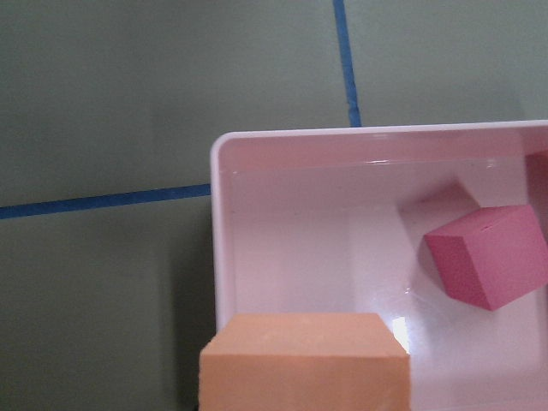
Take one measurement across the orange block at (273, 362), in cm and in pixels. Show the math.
Real size ≈ 5.6 cm
Edge pixels: (200, 362), (408, 362)
Size in pixels = 408 − 200 = 208 px
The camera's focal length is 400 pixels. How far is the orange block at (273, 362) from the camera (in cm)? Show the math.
Distance from the camera = focal length × real size ÷ size in pixels = 400 × 5.6 ÷ 208 = 10.8 cm
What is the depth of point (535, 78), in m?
0.381
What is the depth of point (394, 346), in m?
0.115
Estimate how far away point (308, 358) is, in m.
0.108
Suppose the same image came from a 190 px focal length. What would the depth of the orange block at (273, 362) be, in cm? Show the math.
Distance from the camera = focal length × real size ÷ size in pixels = 190 × 5.6 ÷ 208 = 5.1 cm
